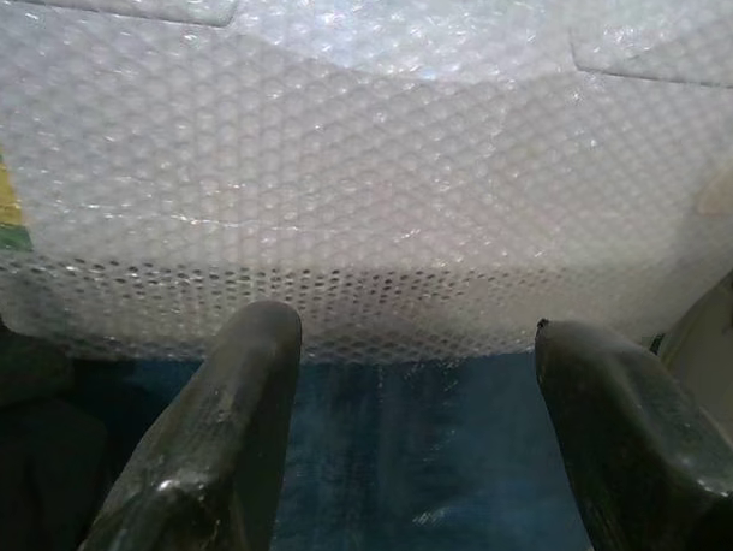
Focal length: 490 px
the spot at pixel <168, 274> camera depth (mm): 225
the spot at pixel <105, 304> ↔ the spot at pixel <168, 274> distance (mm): 38
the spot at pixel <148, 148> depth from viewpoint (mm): 188
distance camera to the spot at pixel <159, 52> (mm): 171
